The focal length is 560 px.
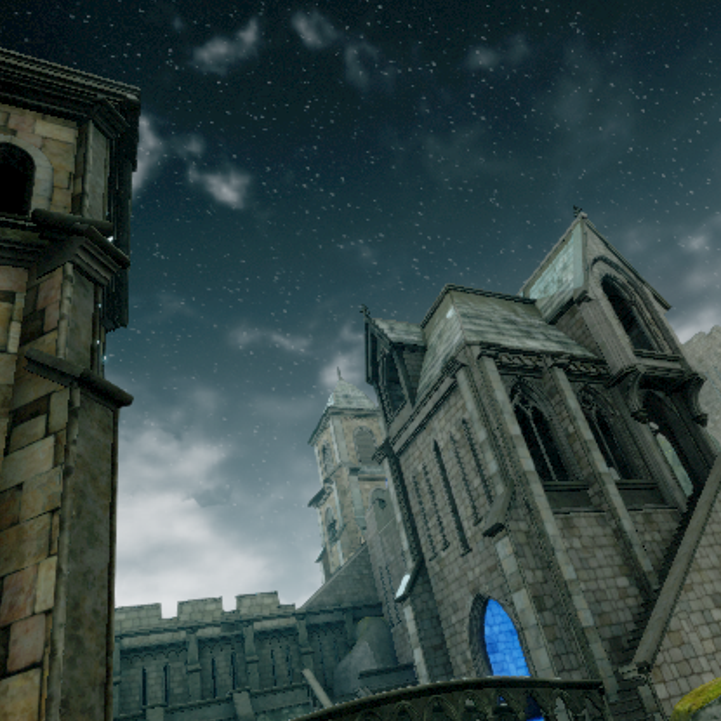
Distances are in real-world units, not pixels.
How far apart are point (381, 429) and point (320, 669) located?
2141cm

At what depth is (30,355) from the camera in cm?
638

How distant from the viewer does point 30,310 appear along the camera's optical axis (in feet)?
23.0

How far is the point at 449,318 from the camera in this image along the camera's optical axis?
78.4 feet

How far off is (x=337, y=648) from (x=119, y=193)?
25644 millimetres

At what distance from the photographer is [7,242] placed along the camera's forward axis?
741cm

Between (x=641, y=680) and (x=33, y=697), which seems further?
(x=641, y=680)

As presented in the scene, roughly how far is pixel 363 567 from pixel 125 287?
23.0 metres

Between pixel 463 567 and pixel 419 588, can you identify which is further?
pixel 419 588

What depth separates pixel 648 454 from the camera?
65.3ft

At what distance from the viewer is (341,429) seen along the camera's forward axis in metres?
44.9

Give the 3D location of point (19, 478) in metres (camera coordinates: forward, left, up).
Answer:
(5.59, 3.31, -1.20)

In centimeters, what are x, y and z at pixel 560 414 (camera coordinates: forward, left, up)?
(1956, -730, -205)

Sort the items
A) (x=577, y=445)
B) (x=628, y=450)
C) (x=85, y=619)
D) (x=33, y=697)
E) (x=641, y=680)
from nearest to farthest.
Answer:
(x=33, y=697) → (x=85, y=619) → (x=641, y=680) → (x=577, y=445) → (x=628, y=450)

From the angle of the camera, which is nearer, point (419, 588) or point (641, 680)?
point (641, 680)

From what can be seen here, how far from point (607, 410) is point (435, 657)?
37.8 feet

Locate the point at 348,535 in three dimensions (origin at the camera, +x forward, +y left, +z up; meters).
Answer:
(39.01, 0.76, -12.89)

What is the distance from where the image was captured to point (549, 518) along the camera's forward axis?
15477mm

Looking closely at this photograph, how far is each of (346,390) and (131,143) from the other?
3372cm

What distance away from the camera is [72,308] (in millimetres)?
6907

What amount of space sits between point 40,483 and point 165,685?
28.9m

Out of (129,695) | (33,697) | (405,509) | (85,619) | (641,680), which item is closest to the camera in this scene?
(33,697)

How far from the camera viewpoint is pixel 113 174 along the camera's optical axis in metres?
13.1
